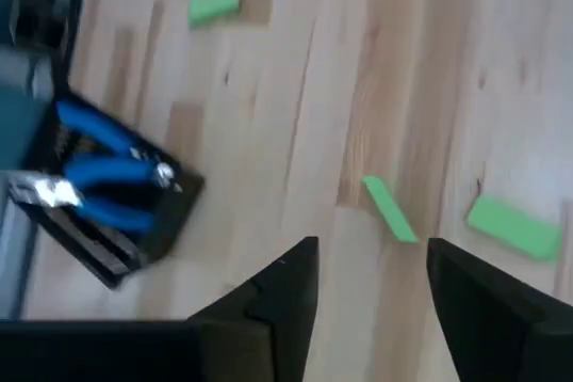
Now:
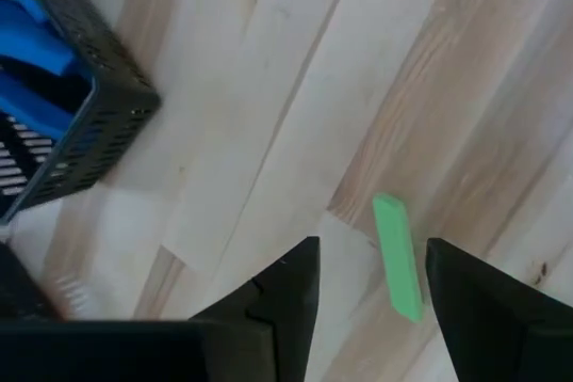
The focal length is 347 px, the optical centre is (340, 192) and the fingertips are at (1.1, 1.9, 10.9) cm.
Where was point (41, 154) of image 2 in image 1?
[127, 246]
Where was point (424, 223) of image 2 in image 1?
[399, 187]
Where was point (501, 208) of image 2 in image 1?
[439, 151]
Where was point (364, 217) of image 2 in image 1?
[362, 198]
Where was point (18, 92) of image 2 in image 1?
[111, 205]
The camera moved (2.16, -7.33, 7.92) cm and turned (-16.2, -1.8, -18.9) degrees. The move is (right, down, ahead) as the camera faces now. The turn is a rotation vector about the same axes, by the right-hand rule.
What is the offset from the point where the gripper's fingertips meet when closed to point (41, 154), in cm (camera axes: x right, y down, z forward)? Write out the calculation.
Match in image 1: (127, 246)
Lens distortion: small
With the camera's turn undone = (127, 246) rotated by (16.2, 1.8, 18.9) degrees = (147, 78)
Parallax in x = 147 − 41 = 106 px
Pixels from centre = 147 − 340 = -193 px
Depth = (focal length × move right − pixels from centre × move ahead) / parallax = (347 × 2.16 − (-193) × 7.92) / 106 = (749.52 − (-1528.56)) / 106 = 2278.08 / 106 = 21.5 cm
Right of the camera ≈ -18.8 cm
Down from the camera ≈ -2.4 cm
Offset = (right, down, depth) − fingertips = (-18.8, -2.4, 21.5) − (1.1, 1.9, 10.9) = (-19.9, -4.3, 10.6) cm
Between the fingers? no
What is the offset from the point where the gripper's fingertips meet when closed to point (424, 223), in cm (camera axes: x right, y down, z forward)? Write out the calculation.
Match in image 1: (399, 187)
Lens distortion: small
With the camera's turn undone = (399, 187) rotated by (16.2, 1.8, 18.9) degrees = (427, 110)
Parallax in y = 110 − 223 = -113 px
Pixels from centre = 110 − 192 = -82 px
Depth = (focal length × move down − pixels from centre × move ahead) / parallax = (347 × (-7.33) − (-82) × 7.92) / (-113) = (-2543.51 − (-649.44)) / (-113) = -1894.07 / (-113) = 16.8 cm
Right of the camera = (x − centre x) × depth / focal length = (424 − 340) × 16.8 / 347 = 4.1 cm
Down from the camera = (y − centre y) × depth / focal length = (223 − 192) × 16.8 / 347 = 1.5 cm
Offset = (right, down, depth) − fingertips = (4.1, 1.5, 16.8) − (1.1, 1.9, 10.9) = (3.0, -0.4, 5.9) cm
Between the fingers? no
